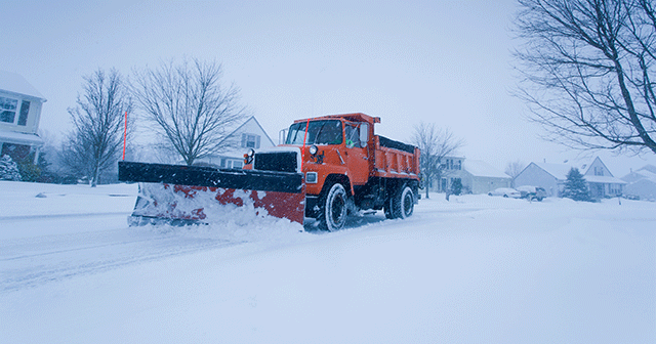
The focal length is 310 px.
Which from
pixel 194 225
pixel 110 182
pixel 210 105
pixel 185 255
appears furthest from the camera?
pixel 110 182

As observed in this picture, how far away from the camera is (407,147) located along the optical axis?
9.99 meters

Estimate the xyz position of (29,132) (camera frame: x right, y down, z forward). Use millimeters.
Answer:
(-19128, -2526, 20062)

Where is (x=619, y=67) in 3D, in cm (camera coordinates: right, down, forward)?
(664, -239, 714)

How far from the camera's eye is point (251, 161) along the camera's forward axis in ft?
22.1

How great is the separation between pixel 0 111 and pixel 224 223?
23304mm

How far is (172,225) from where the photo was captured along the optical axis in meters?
5.29

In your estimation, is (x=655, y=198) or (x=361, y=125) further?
(x=655, y=198)

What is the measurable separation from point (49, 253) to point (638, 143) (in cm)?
1203

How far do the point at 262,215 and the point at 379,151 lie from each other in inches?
152

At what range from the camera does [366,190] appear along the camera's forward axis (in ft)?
26.3

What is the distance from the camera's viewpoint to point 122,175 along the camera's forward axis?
5.17m

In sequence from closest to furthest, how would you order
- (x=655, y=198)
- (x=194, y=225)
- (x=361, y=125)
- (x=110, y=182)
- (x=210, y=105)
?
(x=194, y=225) < (x=361, y=125) < (x=210, y=105) < (x=110, y=182) < (x=655, y=198)

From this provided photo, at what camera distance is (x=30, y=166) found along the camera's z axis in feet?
57.8

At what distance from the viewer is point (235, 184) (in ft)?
16.9

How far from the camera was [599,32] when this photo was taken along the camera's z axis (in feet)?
22.7

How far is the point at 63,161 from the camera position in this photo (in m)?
31.4

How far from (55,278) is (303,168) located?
363 centimetres

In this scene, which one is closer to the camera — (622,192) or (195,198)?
(195,198)

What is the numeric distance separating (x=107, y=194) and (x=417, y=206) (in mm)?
14424

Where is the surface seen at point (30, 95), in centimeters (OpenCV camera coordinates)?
(-1863, -478, 1961)

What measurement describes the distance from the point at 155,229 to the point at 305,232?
2569 mm

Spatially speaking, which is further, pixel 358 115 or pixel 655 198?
pixel 655 198
